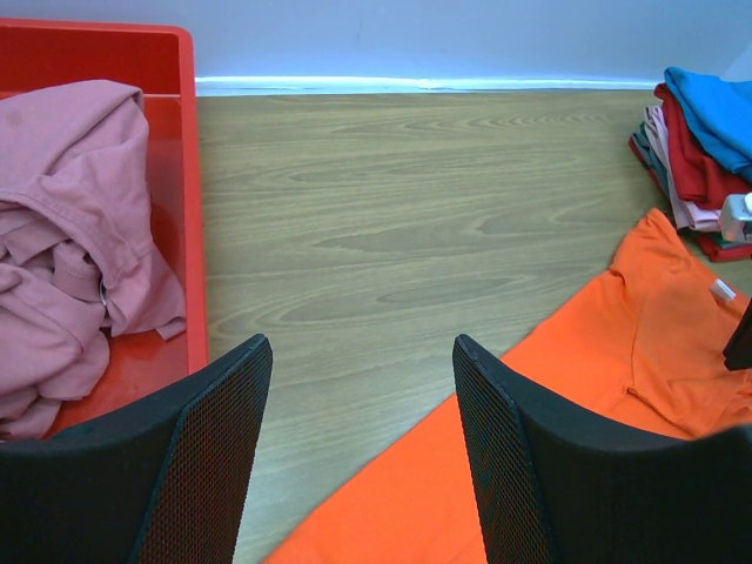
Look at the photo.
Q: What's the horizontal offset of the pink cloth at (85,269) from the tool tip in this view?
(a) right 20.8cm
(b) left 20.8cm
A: (b)
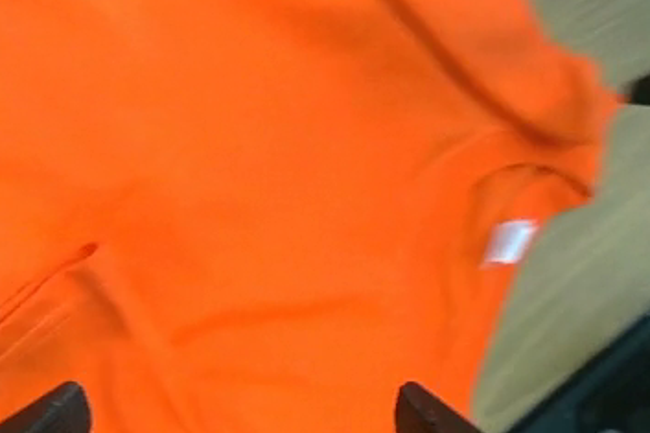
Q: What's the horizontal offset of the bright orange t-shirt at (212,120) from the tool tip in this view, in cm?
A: left 1.9cm
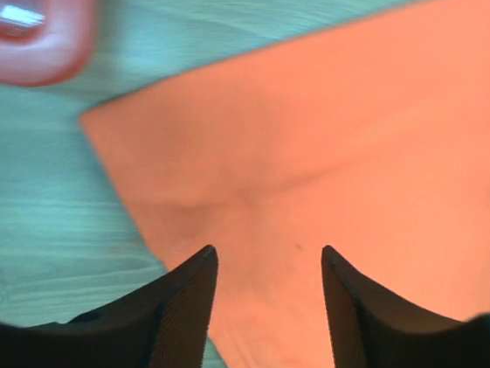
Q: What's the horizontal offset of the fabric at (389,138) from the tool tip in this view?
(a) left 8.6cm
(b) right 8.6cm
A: (b)
